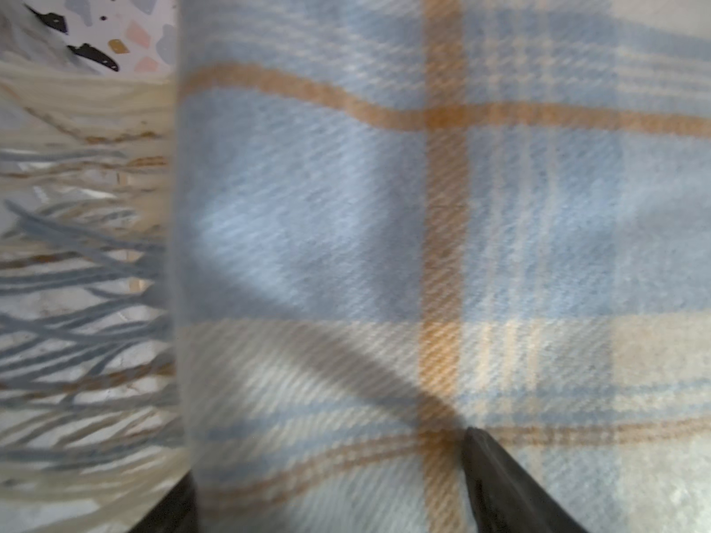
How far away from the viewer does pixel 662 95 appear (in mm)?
88

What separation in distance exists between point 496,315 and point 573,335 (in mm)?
28

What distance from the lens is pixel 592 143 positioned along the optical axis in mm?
82

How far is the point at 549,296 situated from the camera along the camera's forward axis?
0.291 feet

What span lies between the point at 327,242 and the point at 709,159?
0.11 m

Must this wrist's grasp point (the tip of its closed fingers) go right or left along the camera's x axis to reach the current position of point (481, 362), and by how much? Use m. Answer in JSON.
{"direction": "right", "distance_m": 0.038}

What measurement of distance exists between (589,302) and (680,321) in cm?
3.2

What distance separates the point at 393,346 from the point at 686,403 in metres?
0.10

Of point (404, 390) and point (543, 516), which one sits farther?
point (404, 390)

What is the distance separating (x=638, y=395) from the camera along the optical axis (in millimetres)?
95

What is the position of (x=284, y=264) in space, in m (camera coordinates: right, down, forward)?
(-0.017, 0.000, 0.072)

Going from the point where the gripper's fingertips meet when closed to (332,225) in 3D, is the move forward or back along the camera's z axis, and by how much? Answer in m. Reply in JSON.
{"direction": "back", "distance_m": 0.019}

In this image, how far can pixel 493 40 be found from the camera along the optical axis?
0.260 feet

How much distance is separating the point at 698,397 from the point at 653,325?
2.9 cm

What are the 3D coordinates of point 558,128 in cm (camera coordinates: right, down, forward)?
(5.4, -3.4, 8.1)

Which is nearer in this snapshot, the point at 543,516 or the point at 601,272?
the point at 543,516

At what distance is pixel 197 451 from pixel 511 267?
91 mm

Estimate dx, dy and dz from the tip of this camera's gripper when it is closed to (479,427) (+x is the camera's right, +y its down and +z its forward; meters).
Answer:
(0.038, -0.007, -0.003)

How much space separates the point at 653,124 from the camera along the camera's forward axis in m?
0.09

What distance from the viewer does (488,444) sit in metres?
0.08

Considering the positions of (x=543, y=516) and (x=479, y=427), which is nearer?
(x=543, y=516)

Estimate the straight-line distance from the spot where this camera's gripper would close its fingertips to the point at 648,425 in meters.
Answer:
0.10

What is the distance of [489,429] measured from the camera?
9.1 cm

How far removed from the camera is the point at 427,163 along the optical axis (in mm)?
79

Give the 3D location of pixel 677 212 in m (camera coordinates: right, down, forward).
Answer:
(0.095, -0.015, 0.089)
